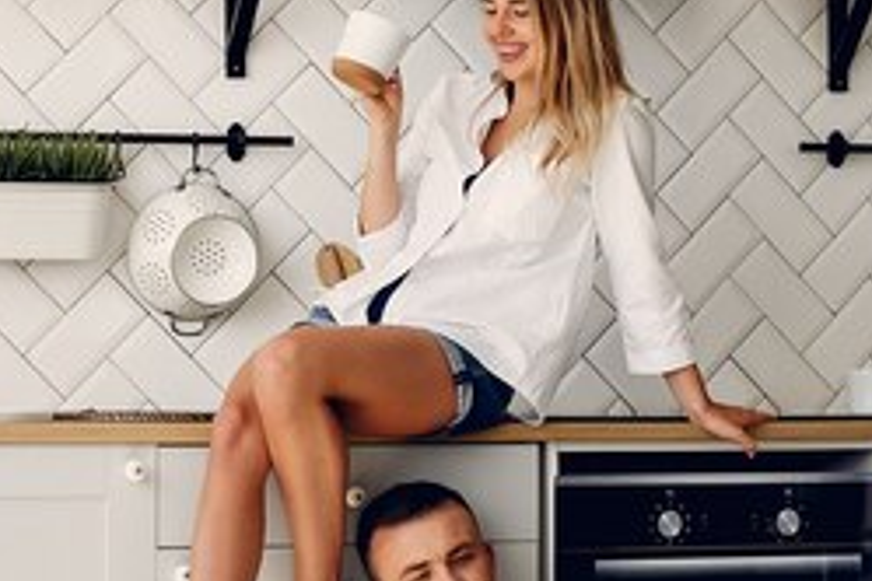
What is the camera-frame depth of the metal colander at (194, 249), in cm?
442.6
